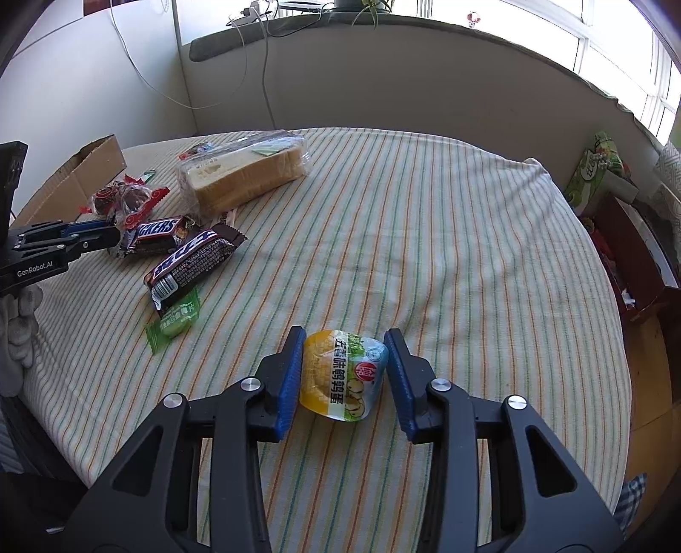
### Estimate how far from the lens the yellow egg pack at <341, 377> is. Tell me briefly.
Close to 10.1 centimetres.

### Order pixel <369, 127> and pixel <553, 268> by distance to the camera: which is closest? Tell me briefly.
Pixel <553, 268> is nearer.

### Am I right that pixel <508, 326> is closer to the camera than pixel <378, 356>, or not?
no

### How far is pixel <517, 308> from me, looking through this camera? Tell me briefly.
Maybe 13.6 centimetres.

